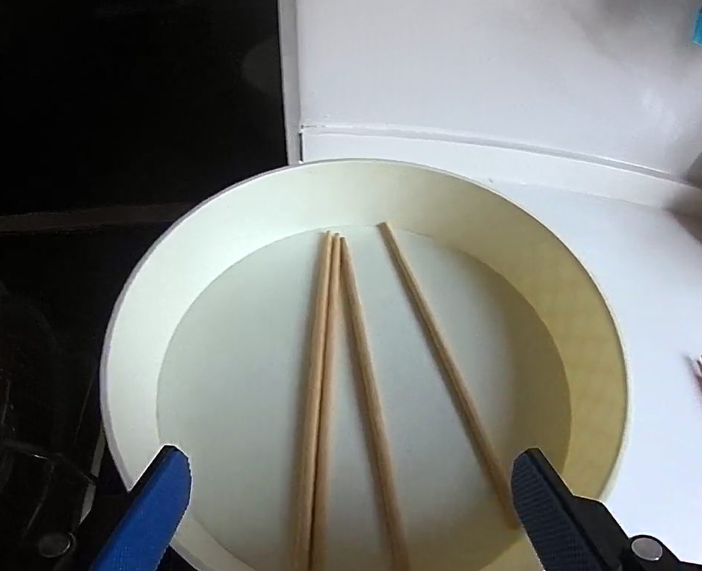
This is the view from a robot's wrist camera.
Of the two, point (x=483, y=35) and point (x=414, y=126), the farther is point (x=414, y=126).
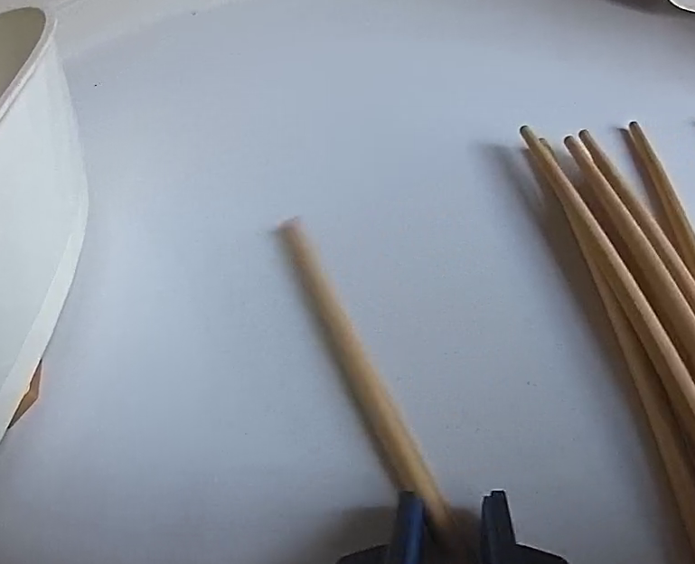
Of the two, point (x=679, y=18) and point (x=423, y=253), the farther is point (x=679, y=18).
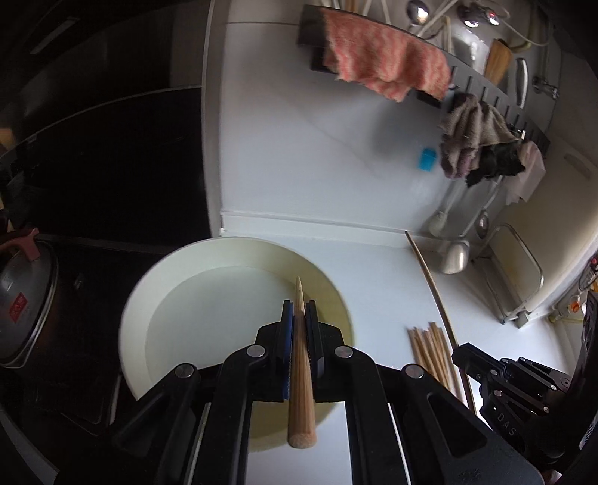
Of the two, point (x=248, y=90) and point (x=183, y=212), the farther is point (x=183, y=212).
